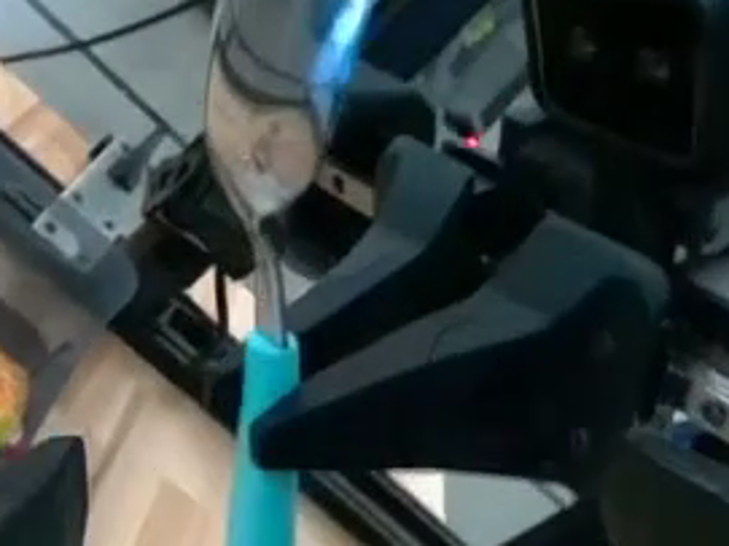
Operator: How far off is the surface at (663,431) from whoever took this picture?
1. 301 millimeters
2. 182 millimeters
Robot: 2
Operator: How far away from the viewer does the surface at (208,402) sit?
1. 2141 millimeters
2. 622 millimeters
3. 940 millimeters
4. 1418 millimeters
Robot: 2
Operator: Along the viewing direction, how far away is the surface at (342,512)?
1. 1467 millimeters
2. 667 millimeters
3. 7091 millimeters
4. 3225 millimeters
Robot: 2
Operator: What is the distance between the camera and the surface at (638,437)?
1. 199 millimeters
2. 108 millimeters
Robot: 2
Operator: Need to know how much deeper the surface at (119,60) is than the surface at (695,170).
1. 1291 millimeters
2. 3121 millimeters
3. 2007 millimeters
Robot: 3
